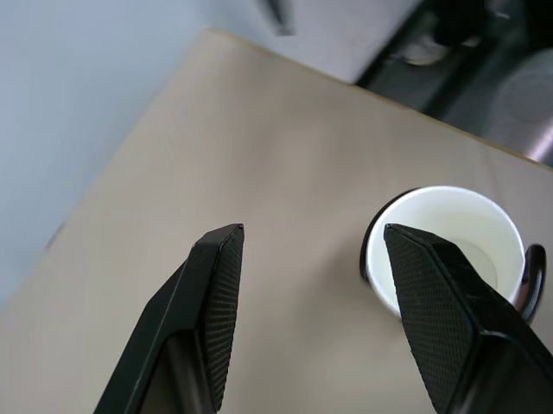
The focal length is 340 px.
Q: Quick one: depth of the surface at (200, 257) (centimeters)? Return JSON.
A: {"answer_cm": 7.4}
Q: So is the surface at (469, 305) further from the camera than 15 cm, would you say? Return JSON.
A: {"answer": false}
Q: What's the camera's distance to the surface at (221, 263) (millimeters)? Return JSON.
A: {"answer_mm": 75}
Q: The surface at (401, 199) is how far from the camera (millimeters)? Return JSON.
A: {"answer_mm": 207}
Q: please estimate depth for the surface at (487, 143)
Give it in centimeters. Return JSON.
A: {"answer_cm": 28.6}
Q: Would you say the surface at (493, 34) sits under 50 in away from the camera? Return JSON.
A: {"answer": true}
